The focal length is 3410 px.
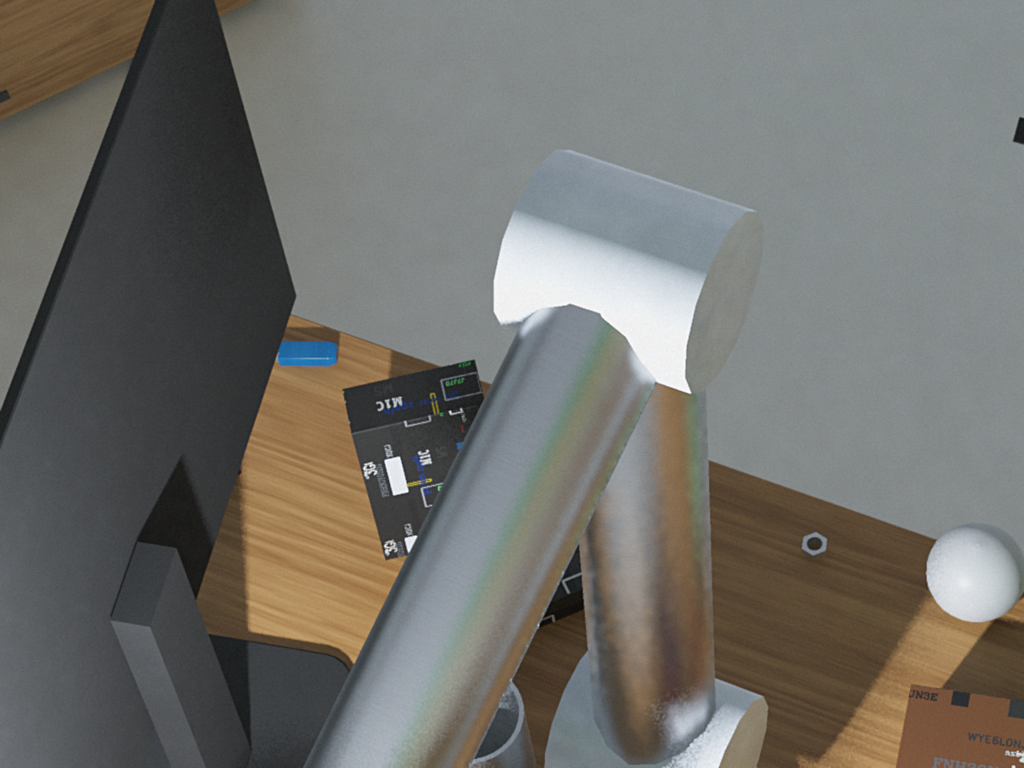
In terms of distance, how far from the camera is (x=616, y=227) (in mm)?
1717

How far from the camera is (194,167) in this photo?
6.782 ft

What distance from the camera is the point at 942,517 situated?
10.718 ft

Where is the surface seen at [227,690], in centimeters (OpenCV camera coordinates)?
(-18.4, 19.8, 220.2)

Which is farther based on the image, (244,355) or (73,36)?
(73,36)

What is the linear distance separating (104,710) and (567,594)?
1.247 feet

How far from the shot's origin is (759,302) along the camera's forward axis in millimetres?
3425

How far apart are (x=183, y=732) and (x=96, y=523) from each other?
21.1 centimetres

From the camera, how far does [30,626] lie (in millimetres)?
1903

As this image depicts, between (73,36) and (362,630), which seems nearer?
(362,630)

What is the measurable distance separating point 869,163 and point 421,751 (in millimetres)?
1899

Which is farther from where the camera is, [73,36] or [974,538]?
[73,36]

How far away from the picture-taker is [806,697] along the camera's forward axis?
89.31 inches

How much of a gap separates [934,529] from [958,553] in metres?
1.024

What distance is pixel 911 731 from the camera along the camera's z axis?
2.179m

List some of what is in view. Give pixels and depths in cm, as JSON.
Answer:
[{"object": "box", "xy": [410, 443], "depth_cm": 224.6}, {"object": "nut", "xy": [812, 540], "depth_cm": 232.9}]

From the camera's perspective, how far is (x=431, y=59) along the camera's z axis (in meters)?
3.640

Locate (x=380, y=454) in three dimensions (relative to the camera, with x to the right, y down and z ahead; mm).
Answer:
(-87, 47, 2250)
